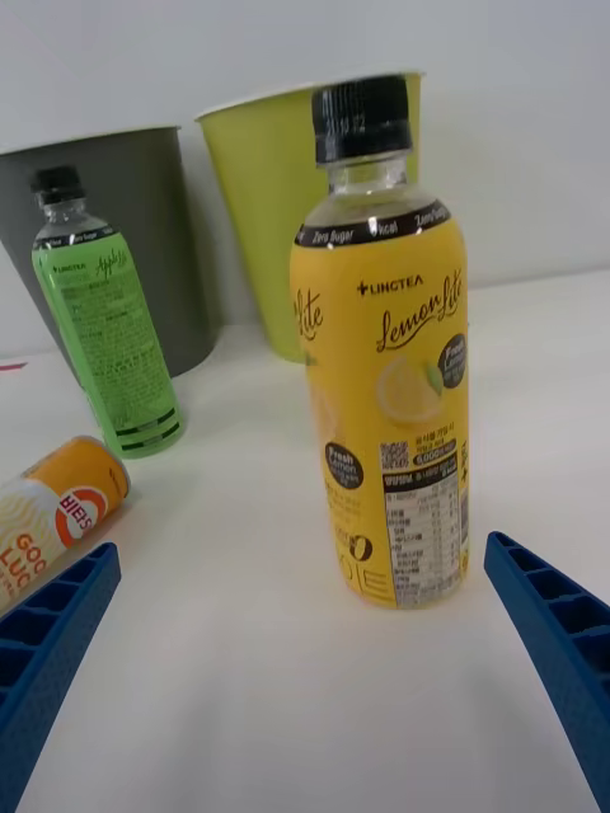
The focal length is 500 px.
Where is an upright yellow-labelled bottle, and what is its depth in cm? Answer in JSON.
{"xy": [380, 369], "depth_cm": 16.7}
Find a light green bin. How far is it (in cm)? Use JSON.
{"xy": [273, 229], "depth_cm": 43.3}
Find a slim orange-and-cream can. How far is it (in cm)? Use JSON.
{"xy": [59, 502], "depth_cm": 28.1}
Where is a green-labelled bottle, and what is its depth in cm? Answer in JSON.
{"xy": [107, 333], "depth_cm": 33.8}
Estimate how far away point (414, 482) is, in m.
0.19
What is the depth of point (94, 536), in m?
0.31
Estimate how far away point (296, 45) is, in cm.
49.2
